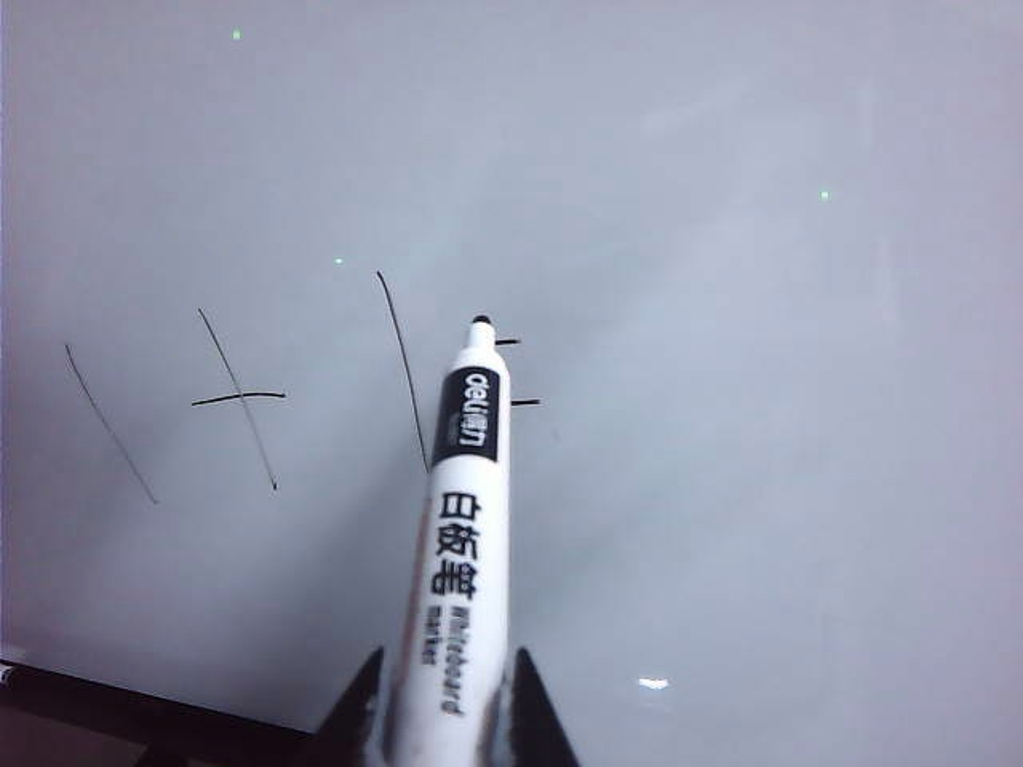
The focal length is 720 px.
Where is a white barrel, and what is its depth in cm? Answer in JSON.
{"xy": [441, 711], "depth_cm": 8.3}
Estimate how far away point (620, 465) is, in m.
0.299
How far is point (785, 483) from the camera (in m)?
0.278
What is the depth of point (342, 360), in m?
0.318
